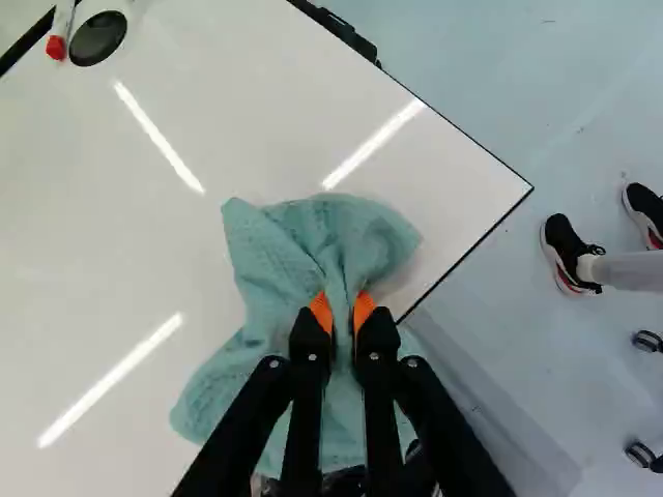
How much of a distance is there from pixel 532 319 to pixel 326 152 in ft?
3.361

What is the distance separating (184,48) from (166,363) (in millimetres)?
346

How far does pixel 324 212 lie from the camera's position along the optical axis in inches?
7.63

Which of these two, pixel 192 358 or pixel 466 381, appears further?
pixel 466 381

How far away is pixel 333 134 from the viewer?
241mm

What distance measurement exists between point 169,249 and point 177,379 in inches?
4.71

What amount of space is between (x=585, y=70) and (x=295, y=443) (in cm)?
172.7

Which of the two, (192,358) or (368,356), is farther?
(192,358)

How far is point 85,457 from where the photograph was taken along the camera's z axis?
0.686ft

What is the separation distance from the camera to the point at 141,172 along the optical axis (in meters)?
0.257

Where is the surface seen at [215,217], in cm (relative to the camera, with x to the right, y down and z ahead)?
(-12.0, -3.8, 23.8)

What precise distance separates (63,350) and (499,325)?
1.098 metres

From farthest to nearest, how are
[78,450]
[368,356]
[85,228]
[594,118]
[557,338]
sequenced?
[594,118] → [557,338] → [85,228] → [78,450] → [368,356]

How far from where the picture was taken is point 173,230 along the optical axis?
241 millimetres

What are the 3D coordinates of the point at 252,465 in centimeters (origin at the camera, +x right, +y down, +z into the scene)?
(-3.6, 8.6, 10.0)

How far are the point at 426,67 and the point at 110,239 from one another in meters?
1.396

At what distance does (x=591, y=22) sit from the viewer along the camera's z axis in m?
1.097

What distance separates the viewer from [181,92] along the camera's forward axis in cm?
27.0

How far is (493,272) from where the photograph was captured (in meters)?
0.936

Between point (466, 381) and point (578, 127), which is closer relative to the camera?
point (466, 381)

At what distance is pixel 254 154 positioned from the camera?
0.808ft

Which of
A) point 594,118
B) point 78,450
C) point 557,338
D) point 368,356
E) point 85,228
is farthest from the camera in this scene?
point 594,118

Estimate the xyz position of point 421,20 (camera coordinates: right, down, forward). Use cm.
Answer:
(39.6, -116.5, 119.2)
